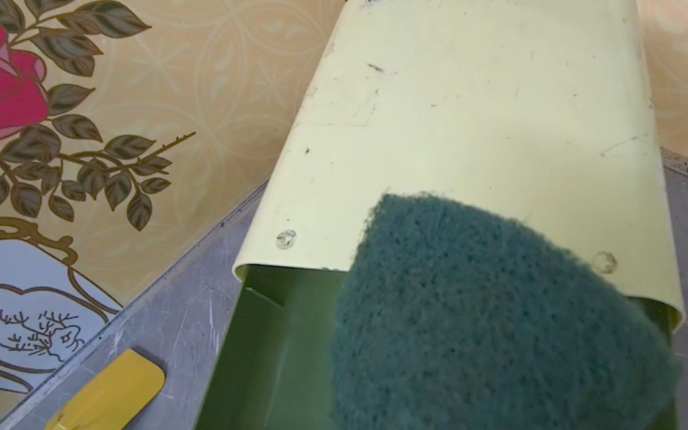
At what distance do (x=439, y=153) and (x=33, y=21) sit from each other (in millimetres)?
377

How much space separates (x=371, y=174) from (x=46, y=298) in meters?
0.45

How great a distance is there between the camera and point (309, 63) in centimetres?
58.2

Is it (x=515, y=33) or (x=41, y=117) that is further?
(x=41, y=117)

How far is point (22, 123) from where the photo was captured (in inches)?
17.05

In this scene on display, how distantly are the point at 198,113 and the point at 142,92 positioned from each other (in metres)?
0.06

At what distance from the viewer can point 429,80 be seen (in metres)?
0.23

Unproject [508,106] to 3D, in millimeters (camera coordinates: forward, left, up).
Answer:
(206, -84, 51)

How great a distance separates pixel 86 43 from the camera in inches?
17.07

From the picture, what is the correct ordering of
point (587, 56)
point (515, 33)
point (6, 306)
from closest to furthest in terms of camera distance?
point (587, 56) → point (515, 33) → point (6, 306)

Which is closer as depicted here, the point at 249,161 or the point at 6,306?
the point at 6,306

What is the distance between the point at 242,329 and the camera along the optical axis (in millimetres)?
230

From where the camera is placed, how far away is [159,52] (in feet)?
1.55

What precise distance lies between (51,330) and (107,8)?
31.8cm

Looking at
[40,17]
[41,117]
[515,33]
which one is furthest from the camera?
[41,117]

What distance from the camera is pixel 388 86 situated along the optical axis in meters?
0.24

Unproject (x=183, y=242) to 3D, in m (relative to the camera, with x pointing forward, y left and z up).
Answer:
(0.586, 0.189, -0.031)

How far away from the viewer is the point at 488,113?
0.21m

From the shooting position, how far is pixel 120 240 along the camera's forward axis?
0.54 metres

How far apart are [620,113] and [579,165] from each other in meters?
0.04

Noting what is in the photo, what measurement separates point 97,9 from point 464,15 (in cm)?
33.8

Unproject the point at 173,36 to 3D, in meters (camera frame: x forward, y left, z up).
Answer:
(0.473, 0.164, 0.167)

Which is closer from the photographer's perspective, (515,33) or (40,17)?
(515,33)
